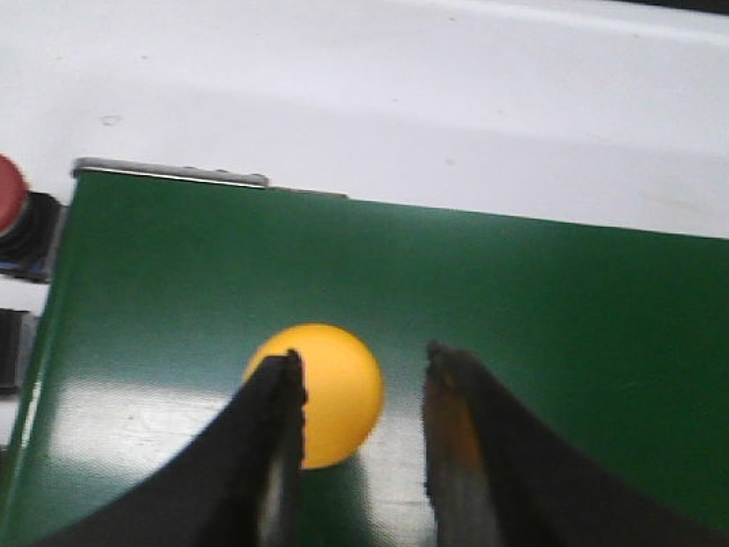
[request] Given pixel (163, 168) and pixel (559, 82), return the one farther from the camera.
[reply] Pixel (559, 82).
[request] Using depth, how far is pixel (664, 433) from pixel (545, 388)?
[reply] Roughly 4.8 centimetres.
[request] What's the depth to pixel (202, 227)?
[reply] Roughly 26.4 centimetres.
